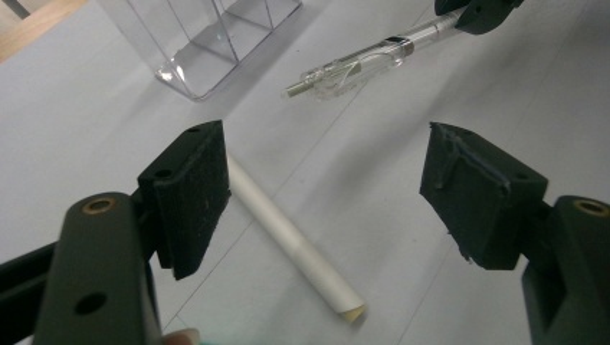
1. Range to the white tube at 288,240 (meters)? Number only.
0.155
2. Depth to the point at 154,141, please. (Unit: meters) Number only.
0.212
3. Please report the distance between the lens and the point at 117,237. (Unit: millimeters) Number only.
63
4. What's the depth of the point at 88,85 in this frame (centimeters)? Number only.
25.1
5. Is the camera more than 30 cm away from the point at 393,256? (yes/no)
no
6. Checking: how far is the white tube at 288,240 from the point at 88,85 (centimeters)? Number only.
22.0
